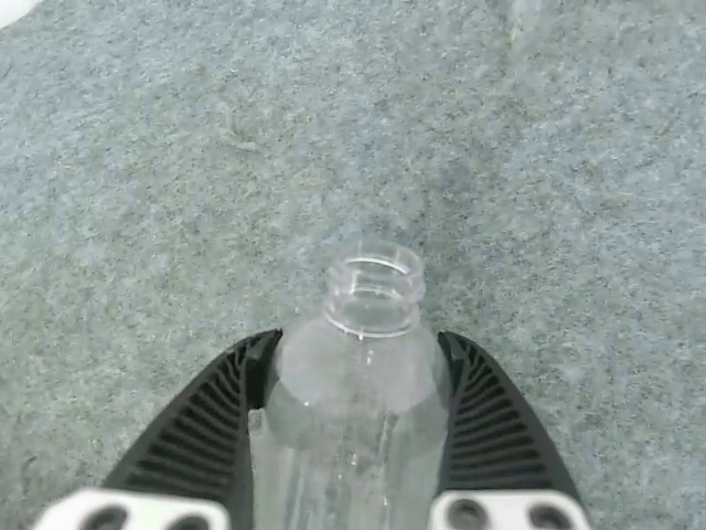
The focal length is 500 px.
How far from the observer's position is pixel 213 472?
0.089 metres

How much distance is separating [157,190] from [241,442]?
0.670 feet

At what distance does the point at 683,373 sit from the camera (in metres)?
0.188

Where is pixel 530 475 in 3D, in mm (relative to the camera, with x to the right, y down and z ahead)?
(29, 36, 85)

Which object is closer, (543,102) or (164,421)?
(164,421)

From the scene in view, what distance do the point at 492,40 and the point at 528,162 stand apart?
0.073 m

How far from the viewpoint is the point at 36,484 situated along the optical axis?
0.229 m

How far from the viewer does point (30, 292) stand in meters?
0.262

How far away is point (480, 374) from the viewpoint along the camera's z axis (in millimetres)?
116

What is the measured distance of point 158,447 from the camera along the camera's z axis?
3.55 inches

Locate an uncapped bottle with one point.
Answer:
(370, 377)

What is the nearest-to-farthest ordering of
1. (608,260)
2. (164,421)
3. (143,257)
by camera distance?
(164,421)
(608,260)
(143,257)

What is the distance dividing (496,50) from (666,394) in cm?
17.5

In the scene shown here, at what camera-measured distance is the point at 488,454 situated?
91mm

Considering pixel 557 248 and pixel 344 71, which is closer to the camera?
pixel 557 248

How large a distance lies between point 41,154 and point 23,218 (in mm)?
41

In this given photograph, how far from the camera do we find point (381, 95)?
257 mm

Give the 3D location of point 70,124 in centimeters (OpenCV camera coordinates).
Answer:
(-17.3, -8.4, 29.6)
